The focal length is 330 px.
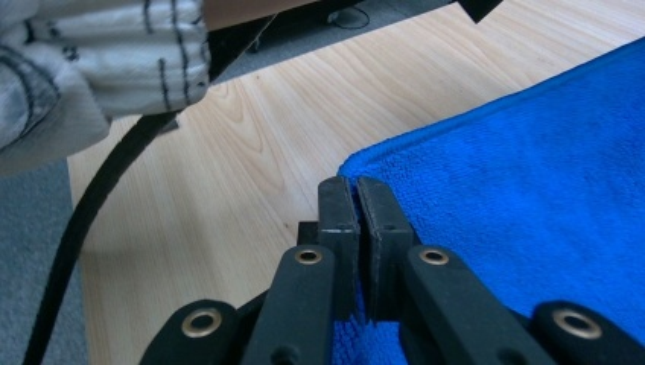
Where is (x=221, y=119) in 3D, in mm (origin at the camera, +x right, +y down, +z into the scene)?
(-82, -51, 268)

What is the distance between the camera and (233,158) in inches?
9.46

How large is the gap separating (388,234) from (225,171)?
18.0 centimetres

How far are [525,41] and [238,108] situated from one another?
0.280 m

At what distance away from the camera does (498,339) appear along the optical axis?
0.047 meters

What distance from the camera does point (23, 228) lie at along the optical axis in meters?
0.924

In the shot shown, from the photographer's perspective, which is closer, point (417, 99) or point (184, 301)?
point (184, 301)

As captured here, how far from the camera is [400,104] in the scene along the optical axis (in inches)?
10.57

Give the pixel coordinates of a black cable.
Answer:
[81, 215]

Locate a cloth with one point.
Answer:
[533,189]

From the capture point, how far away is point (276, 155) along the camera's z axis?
240mm

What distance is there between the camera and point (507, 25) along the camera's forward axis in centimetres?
33.7

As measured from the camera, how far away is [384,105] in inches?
10.58

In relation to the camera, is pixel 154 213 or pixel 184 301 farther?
pixel 154 213

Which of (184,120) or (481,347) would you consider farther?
(184,120)

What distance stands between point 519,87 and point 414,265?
10.73 inches

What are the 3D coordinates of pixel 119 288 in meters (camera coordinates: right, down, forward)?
(-0.113, 0.059, 0.183)

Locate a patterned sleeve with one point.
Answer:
[84,69]

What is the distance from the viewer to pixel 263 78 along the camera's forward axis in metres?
0.300

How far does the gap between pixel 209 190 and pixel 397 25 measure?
0.865 feet
